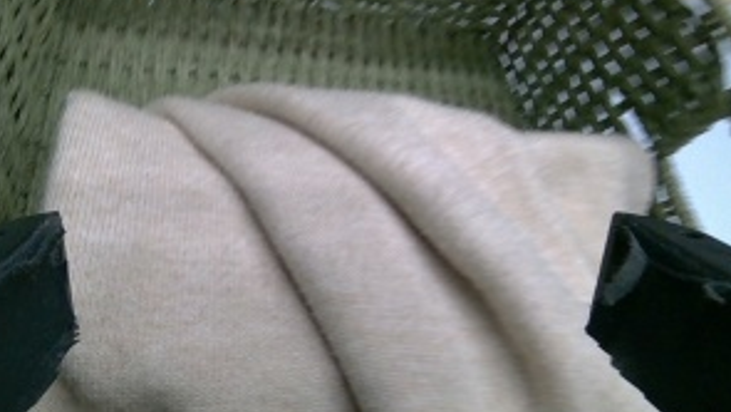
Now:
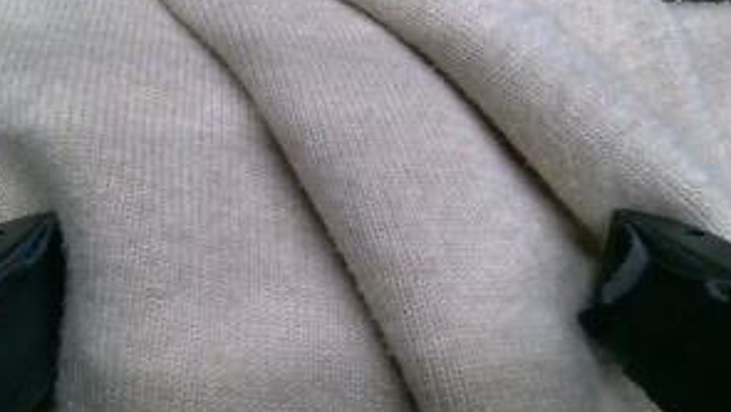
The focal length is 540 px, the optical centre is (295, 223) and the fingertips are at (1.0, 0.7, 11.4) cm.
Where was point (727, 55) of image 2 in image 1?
[565, 166]
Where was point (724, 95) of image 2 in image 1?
[565, 192]
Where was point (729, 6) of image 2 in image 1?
[565, 134]
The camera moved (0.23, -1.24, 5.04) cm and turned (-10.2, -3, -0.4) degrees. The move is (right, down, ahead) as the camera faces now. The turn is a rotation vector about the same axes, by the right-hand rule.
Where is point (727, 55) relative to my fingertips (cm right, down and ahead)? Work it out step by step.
Match in image 1: (565, 166)
Lens distortion: small
Corrected for the turn = (565, 166) rotated by (10.2, 3, 0.4) degrees = (613, 65)
Shift in x = 613 − 727 = -114 px
Pixels from centre = 613 − 295 = 318 px
Depth = (focal length × move right − pixels from centre × move ahead) ÷ shift = (540 × 0.23 − 318 × 5.04) ÷ (-114) = (124.2 − 1602.72) ÷ (-114) = -1478.52 ÷ (-114) = 13.0 cm
Right of the camera = (x − centre x) × depth ÷ focal length = (727 − 295) × 13.0 ÷ 540 = 10.4 cm
Down from the camera = (y − centre y) × depth ÷ focal length = (55 − 223) × 13.0 ÷ 540 = -4.0 cm
Offset = (right, down, depth) − fingertips = (10.4, -4.0, 13.0) − (1.0, 0.7, 11.4) = (9.4, -4.7, 1.6) cm
Would closing now pinch that exact spot? no
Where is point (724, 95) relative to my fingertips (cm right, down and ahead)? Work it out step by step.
Match in image 1: (565, 192)
Lens distortion: small
Corrected for the turn = (565, 192) rotated by (10.2, 3, 0.4) degrees = (610, 93)
Shift in x = 610 − 724 = -114 px
Pixels from centre = 610 − 295 = 315 px
Depth = (focal length × move right − pixels from centre × move ahead) ÷ shift = (540 × 0.23 − 315 × 5.04) ÷ (-114) = (124.2 − 1587.6) ÷ (-114) = -1463.4 ÷ (-114) = 12.8 cm
Right of the camera ≈ 10.3 cm
Down from the camera ≈ -3.1 cm
Offset = (right, down, depth) − fingertips = (10.3, -3.1, 12.8) − (1.0, 0.7, 11.4) = (9.3, -3.8, 1.4) cm
Would closing now pinch that exact spot? no
